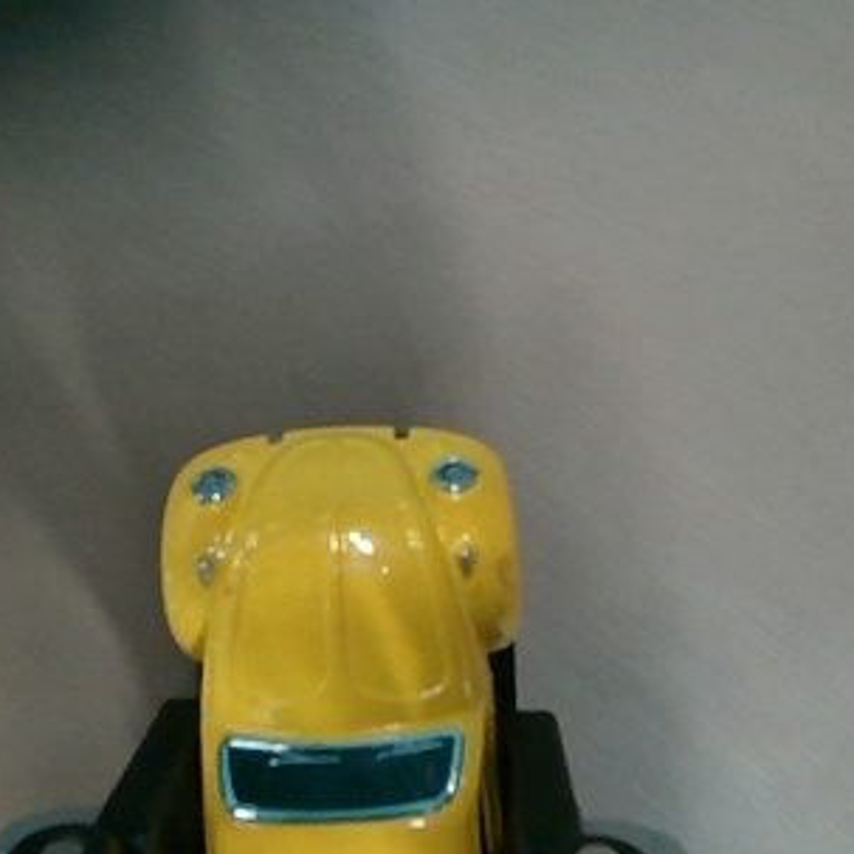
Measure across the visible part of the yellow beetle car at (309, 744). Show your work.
Actual size ≈ 3.5 cm
Endpoints: (201, 744), (491, 744)
Size in pixels = 491 - 201 = 290 px
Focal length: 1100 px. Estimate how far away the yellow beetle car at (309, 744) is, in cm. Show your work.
Distance = focal length · actual size / size in pixels = 1100 · 3.5 / 290 = 13.3 cm
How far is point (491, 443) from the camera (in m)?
0.181
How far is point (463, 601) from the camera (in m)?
0.135
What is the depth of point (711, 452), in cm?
18.4
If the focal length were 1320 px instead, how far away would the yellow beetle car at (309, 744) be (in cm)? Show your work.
Distance = focal length · actual size / size in pixels = 1320 · 3.5 / 290 = 15.9 cm
